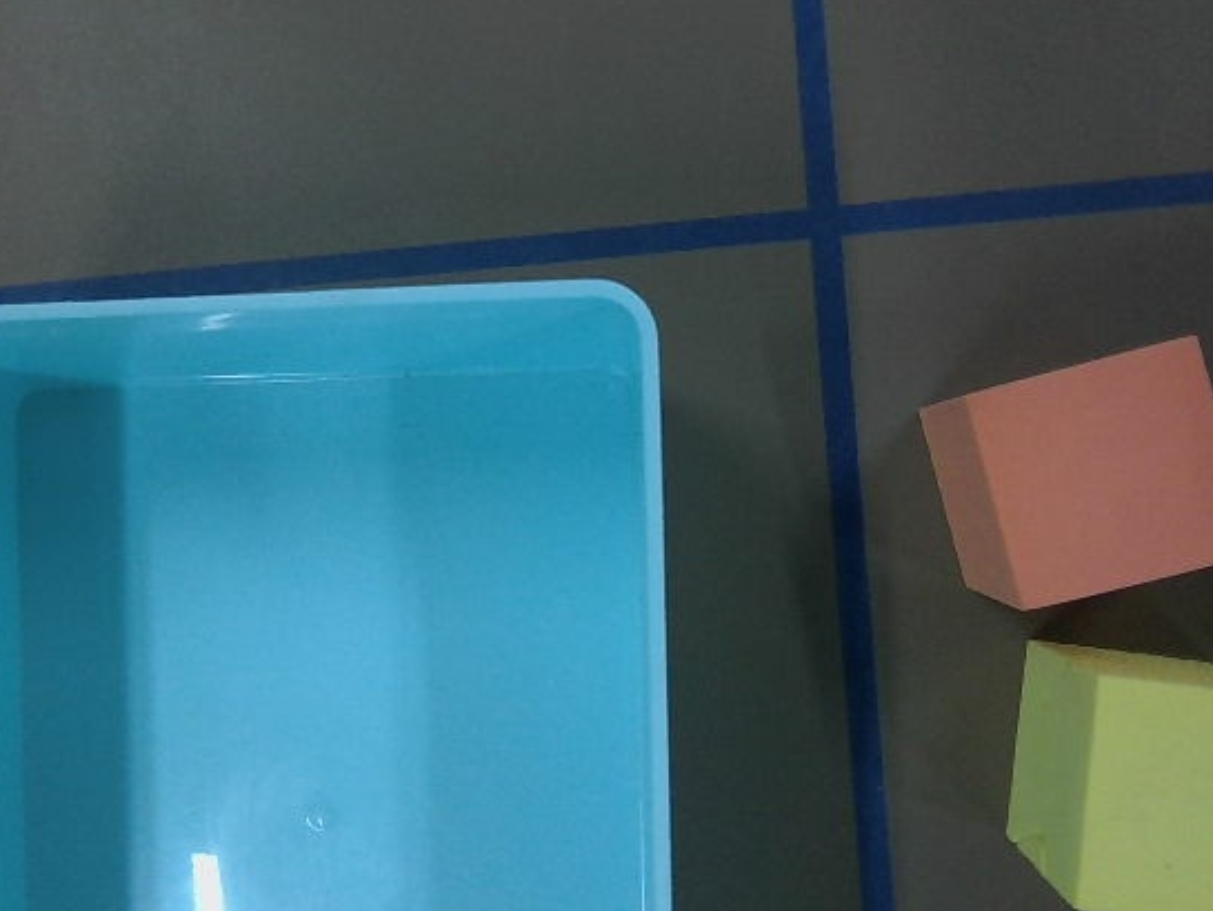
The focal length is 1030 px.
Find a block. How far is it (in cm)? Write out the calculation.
Pixel: (1087, 481)
Opposite edges: (1059, 372), (1115, 587)
Apparent size = √((1115 − 1059)² + (587 − 372)²) = 222 px
Real size ≈ 6.0 cm
Distance from the camera = focal length × real size / apparent size = 1030 × 6.0 / 222 = 27.8 cm
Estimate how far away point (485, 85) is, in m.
0.36
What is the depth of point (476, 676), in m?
0.35
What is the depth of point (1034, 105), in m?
0.34
